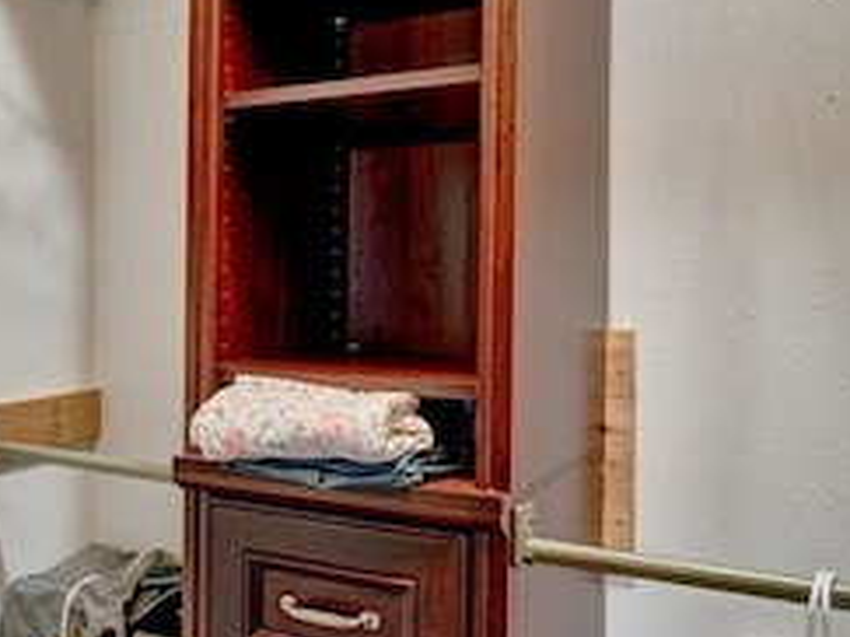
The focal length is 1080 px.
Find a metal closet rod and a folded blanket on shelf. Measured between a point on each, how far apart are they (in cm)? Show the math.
Metal closet rod: at (732, 579), depth ≈ 113.3 cm
Folded blanket on shelf: at (309, 425), depth ≈ 124.6 cm
Difference in the image plane ≈ 48.1 cm
Depth difference = 124.6 - 113.3 = 11.3 cm
Total distance = sqrt(difference in the image plane^2 + depth difference^2) = sqrt(48.1^2 + 11.3^2) = 49.4 cm
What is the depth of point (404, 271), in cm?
167.7
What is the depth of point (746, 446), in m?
1.515
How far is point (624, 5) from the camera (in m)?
1.589
